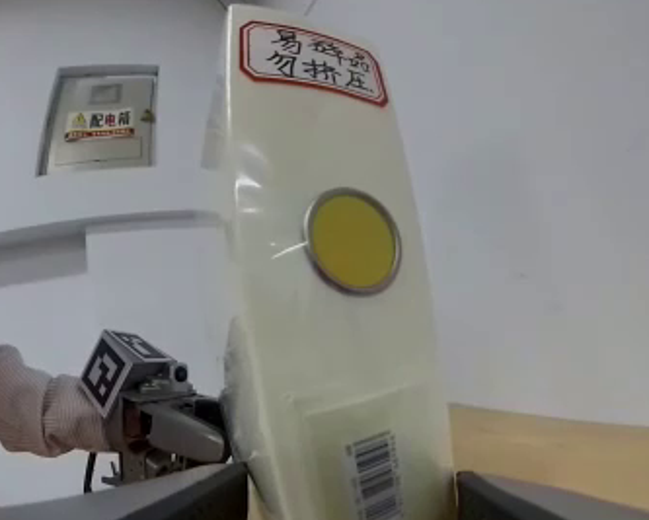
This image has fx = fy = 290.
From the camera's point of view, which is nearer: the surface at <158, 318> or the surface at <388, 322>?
The surface at <388, 322>
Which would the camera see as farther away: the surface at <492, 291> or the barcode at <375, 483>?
The surface at <492, 291>
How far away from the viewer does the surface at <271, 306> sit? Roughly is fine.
Roughly 8 cm
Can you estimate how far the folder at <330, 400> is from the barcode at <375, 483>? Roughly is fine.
Roughly 3 cm
